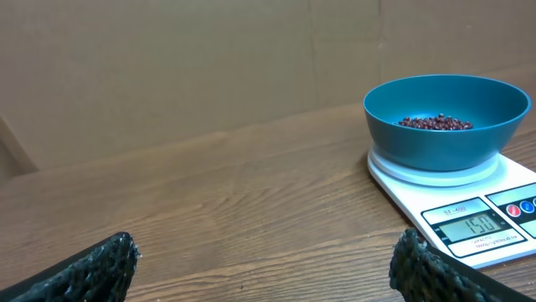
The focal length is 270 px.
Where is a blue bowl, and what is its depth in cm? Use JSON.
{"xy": [482, 101], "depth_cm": 34.5}
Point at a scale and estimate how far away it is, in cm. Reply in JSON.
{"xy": [470, 206], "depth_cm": 27.6}
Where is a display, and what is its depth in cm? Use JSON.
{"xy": [479, 225], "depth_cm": 26.0}
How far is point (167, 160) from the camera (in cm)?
54.5
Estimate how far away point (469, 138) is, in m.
0.26
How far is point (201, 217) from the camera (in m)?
0.37
